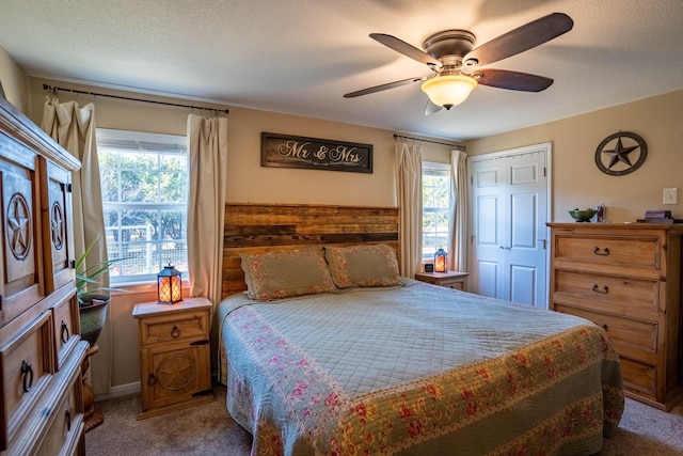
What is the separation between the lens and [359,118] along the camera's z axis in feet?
11.5

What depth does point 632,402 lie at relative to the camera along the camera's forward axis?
254cm

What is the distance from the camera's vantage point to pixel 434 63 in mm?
1942

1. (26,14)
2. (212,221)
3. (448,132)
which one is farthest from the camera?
(448,132)

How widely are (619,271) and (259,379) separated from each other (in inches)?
108

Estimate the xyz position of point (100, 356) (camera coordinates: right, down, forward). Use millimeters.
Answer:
(-1771, 943, 2570)

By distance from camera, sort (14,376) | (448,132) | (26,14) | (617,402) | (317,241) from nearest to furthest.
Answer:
(14,376) < (26,14) < (617,402) < (317,241) < (448,132)

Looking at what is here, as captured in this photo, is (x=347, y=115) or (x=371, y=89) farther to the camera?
(x=347, y=115)

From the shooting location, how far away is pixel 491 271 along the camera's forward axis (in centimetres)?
421

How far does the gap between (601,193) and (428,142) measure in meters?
1.83

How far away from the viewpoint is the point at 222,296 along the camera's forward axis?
294 centimetres

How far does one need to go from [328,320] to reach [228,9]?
5.67ft

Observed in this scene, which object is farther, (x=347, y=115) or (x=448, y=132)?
(x=448, y=132)

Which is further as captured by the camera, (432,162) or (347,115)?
(432,162)

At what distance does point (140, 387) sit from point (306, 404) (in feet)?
6.52

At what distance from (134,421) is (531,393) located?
2.41 meters

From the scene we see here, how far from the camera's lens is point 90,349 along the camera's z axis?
2.20m

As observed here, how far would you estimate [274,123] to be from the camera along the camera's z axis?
3.29 m

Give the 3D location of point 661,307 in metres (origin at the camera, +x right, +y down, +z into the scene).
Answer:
(2.25, 0.56, 2.46)

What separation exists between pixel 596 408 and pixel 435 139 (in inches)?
126

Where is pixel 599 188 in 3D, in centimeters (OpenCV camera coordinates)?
(240, -37, 325)

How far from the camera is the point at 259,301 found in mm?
2604

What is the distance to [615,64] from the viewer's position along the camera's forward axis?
2252mm
